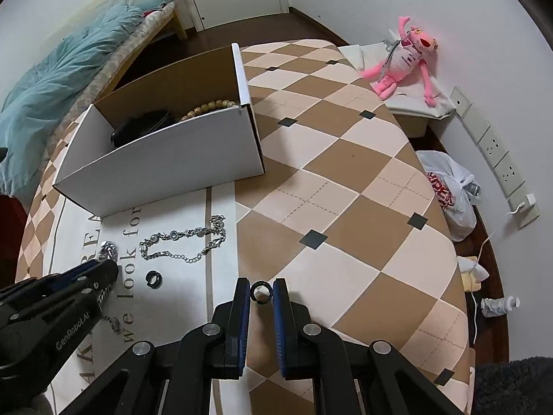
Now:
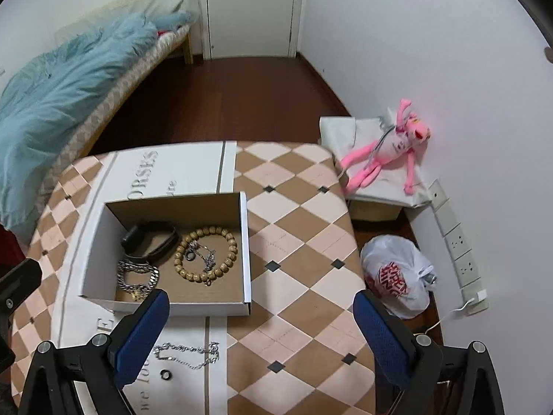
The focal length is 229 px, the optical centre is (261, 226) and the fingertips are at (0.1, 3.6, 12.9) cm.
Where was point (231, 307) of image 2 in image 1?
[225, 120]
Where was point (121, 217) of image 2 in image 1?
[110, 117]
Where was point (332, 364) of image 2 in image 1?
[395, 229]
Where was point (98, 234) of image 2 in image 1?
[83, 127]
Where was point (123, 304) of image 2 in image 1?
[100, 170]
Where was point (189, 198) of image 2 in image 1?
[178, 66]
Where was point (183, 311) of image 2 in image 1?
[169, 160]
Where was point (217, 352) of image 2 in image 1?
[221, 229]
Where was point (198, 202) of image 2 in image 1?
[188, 69]
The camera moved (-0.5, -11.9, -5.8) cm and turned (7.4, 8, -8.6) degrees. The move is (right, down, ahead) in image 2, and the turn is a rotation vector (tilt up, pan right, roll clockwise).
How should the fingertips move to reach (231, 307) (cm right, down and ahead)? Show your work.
Match in image 1: (225, 120)
Lens distortion: small
With the camera's turn undone = (225, 120) rotated by (-7.4, -8, 8.6) degrees = (208, 145)
Shift in y = 145 - 307 = -162 px
Pixels from centre = 145 - 226 = -81 px
Depth = (focal length · move down - pixels from centre · move ahead) / shift = (229 · (-11.9) - (-81) · (-5.8)) / (-162) = (-2725.1 - 469.8) / (-162) = -3194.9 / (-162) = 19.7 cm
Right of the camera ≈ -2.7 cm
Down from the camera ≈ 7.3 cm
Offset = (right, down, depth) - fingertips = (-2.7, 7.3, 19.7) - (0.1, 3.6, 12.9) = (-2.8, 3.7, 6.8) cm
Between the fingers? no
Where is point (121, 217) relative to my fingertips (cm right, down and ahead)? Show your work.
Match in image 1: (110, 117)
Lens distortion: too large to triangulate
Depth by eye ≈ 25.6 cm
Right of the camera ≈ -18.1 cm
Down from the camera ≈ -1.3 cm
Offset = (right, down, depth) - fingertips = (-18.1, -1.3, 25.6) - (0.1, 3.6, 12.9) = (-18.2, -4.9, 12.7) cm
Between the fingers? no
